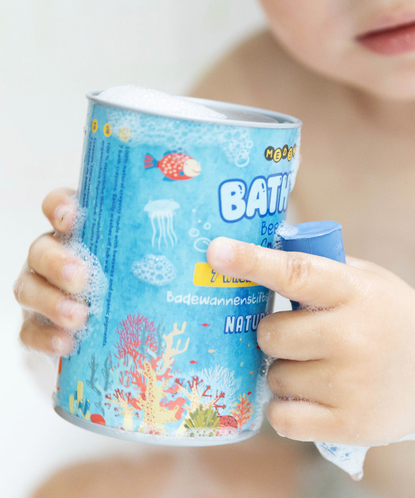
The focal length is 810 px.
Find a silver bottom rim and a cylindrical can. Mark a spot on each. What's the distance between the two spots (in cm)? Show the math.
Silver bottom rim: pixel (153, 437), depth ≈ 28.2 cm
Cylindrical can: pixel (166, 274), depth ≈ 27.2 cm
Gap across the image ≈ 5.7 cm
Depth gap = 28.2 - 27.2 = 1.0 cm
Straight-line distance = √(gap across the image² + depth gap²) = √(5.7² + 1.0²) = 5.8 cm
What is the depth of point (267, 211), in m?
0.279
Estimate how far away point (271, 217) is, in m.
0.282
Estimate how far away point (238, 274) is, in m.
0.273
